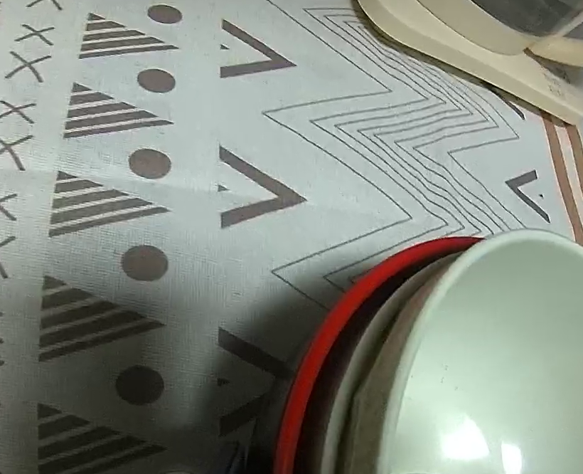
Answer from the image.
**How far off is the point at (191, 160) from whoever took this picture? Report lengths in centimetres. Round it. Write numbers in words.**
twenty-three centimetres

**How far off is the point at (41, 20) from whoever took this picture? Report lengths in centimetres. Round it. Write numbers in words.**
twenty-two centimetres

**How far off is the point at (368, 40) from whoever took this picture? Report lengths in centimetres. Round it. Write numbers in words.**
thirty-one centimetres

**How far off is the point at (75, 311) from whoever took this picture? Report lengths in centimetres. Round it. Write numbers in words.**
eighteen centimetres

